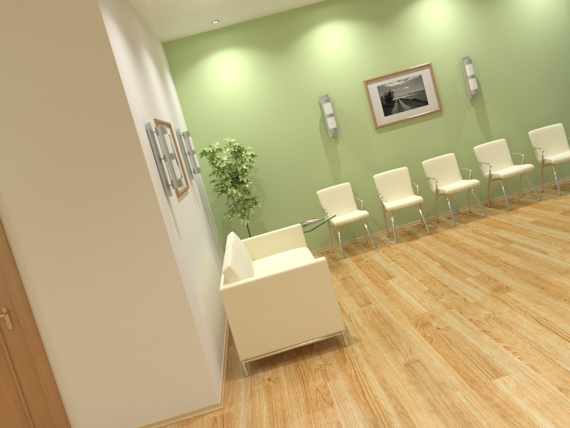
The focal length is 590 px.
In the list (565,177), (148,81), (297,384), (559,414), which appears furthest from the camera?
(565,177)

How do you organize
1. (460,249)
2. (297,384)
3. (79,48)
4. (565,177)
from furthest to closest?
(565,177)
(460,249)
(297,384)
(79,48)

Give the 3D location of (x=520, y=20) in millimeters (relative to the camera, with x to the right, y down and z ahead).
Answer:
(3328, -2728, 8188)

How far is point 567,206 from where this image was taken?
714 cm

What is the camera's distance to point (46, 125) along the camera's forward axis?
394cm

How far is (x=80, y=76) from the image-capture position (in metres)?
3.92

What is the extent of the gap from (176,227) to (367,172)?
170 inches

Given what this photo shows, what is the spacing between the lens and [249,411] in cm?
409

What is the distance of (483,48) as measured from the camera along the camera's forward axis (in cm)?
820

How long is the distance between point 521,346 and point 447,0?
5.71 meters

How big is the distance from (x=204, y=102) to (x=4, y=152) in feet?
14.0

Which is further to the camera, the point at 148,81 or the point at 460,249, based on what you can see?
the point at 460,249

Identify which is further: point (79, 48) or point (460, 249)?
point (460, 249)

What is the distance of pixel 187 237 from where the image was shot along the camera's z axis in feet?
16.5

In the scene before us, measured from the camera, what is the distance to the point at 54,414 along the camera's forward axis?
164 inches

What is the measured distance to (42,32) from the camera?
152 inches

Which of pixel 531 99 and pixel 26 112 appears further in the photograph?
pixel 531 99

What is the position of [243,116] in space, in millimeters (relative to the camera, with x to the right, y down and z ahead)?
(-565, -1342, 8073)

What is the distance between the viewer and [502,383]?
3517mm

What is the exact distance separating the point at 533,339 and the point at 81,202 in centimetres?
320

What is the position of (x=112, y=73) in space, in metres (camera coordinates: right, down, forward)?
(-1.15, -0.94, 3.94)

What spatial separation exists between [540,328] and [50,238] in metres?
3.44

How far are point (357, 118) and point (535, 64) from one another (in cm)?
269
